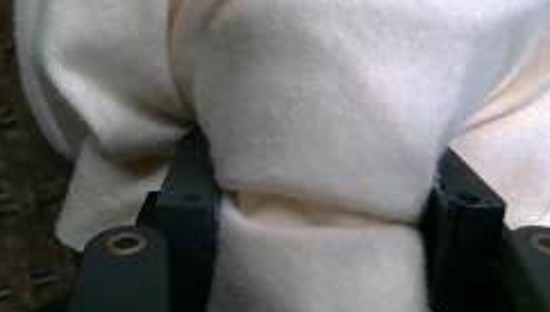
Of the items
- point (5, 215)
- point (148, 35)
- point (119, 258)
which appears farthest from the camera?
point (5, 215)

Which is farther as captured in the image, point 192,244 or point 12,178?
point 12,178

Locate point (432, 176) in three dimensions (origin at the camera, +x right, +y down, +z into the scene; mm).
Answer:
(26, 3, 84)

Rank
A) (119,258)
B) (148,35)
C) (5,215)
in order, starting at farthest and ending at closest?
(5,215)
(148,35)
(119,258)

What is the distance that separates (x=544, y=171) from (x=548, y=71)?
0.064 ft

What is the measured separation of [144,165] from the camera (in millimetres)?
107

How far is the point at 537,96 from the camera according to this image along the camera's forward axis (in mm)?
98

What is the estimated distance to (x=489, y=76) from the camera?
0.09 m

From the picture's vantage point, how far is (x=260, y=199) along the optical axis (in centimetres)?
8.2

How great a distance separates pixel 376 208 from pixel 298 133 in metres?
0.02

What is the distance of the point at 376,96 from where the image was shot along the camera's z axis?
77 mm

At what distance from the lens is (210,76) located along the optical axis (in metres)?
0.09

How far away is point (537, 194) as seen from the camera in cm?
9.9

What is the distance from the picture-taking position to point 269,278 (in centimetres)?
7.5

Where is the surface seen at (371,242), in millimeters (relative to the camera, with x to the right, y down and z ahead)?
(15, 13, 77)

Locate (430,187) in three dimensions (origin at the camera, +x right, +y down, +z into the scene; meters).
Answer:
(0.026, 0.005, 0.084)

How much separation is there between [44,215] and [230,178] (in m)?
0.11

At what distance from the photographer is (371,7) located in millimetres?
76

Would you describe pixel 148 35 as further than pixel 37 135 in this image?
No

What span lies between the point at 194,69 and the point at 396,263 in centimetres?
4.8

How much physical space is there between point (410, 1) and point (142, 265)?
0.06m

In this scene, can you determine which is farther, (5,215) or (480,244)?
(5,215)
